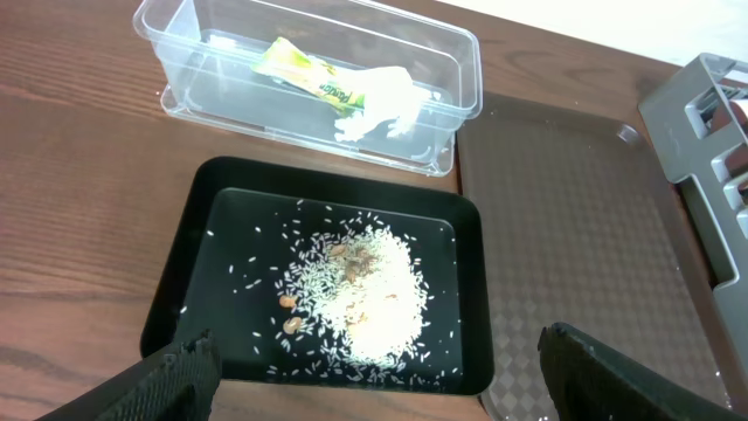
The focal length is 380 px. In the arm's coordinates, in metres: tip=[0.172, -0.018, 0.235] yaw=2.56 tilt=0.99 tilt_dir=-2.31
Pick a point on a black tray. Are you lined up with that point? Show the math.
Black tray: at (248, 193)
Where the gripper would land if it went straight down: (300, 400)
Offset right in the picture ≈ -0.071 m
Offset up in the picture ≈ 0.181 m
Picture right, in the arm's axes = (cos(yaw), sin(yaw)) = (cos(2.56), sin(2.56)) = (-0.836, 0.549)
Picture up, in the arm's axes = (-sin(yaw), cos(yaw)) = (-0.549, -0.836)
Move = offset right × picture right + offset up × picture up = -0.071 × (-0.836, 0.549) + 0.181 × (-0.549, -0.836) = (-0.040, -0.190) m
New position = tip + move = (0.172, -0.018) + (-0.040, -0.190) = (0.132, -0.208) m
Distance to move = √((-0.040)² + (-0.190)²) = 0.194 m
Lined up (within 0.02 m)? 0.194 ≥ 0.02, so no
